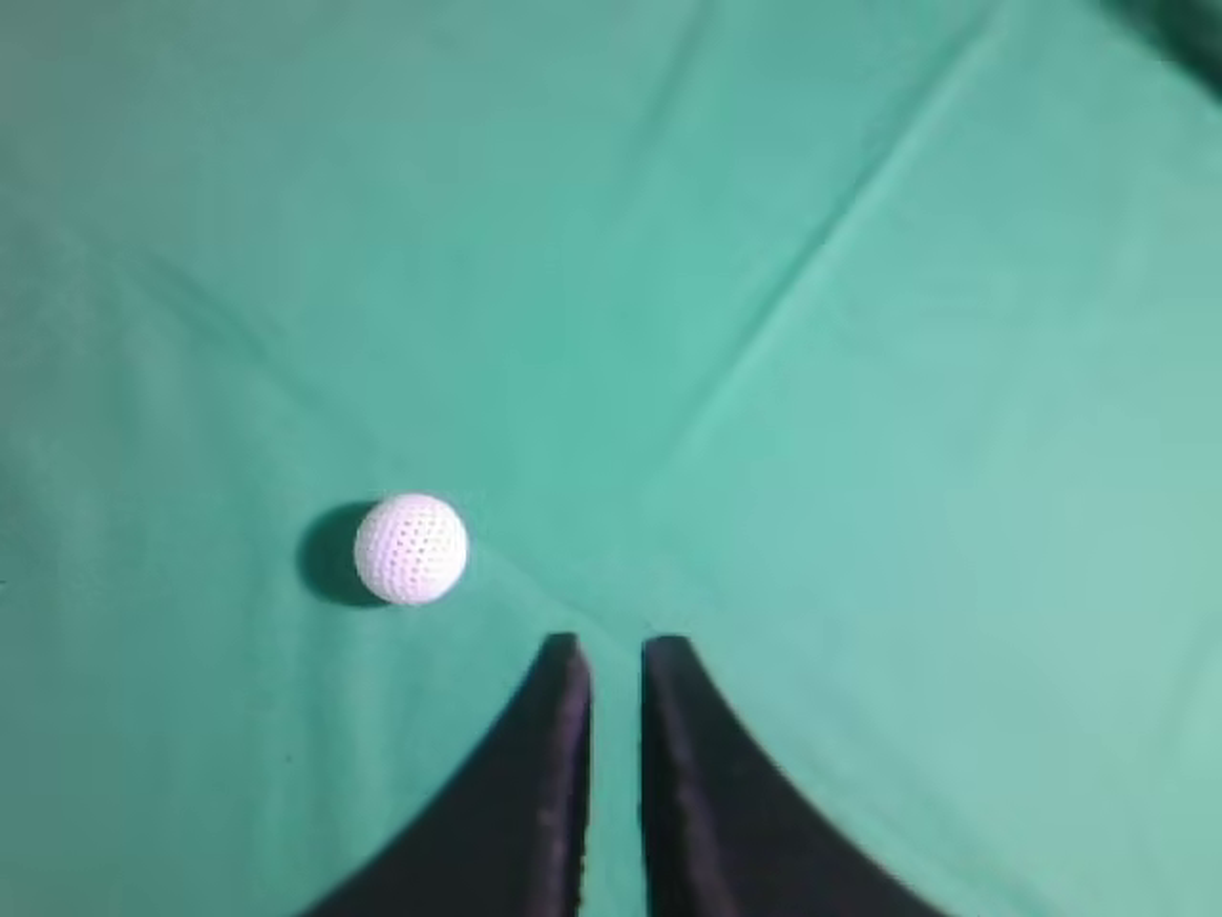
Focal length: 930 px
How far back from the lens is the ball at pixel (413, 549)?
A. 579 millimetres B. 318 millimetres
B
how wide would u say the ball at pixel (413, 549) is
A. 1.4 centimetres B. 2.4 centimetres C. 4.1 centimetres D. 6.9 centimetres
C
